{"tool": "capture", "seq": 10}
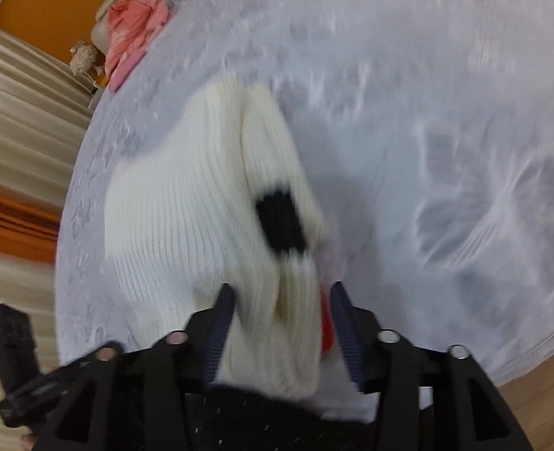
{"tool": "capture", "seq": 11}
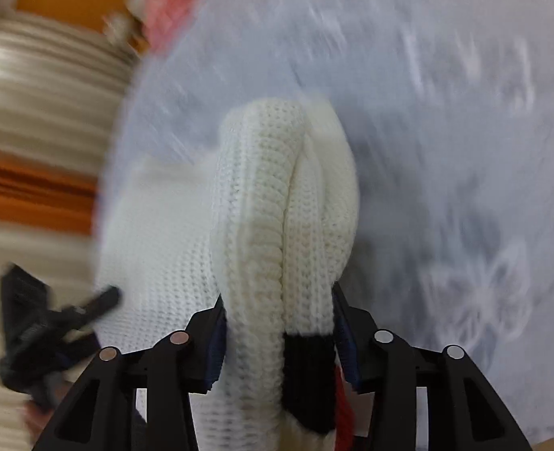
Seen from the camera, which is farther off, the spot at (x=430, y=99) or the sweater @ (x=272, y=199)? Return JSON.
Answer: {"answer": "spot at (x=430, y=99)"}
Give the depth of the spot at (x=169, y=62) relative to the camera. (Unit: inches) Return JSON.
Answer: {"answer_in": 23.8}
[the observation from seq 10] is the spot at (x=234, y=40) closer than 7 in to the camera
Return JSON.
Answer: {"answer": false}
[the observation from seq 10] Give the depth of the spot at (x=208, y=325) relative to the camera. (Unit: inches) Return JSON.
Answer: {"answer_in": 3.4}
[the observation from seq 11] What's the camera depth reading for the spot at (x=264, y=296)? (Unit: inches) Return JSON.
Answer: {"answer_in": 3.8}
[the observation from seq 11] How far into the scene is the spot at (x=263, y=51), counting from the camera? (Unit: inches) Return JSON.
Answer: {"answer_in": 10.6}
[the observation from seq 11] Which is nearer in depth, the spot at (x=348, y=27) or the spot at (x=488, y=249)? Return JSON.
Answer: {"answer": "spot at (x=488, y=249)"}
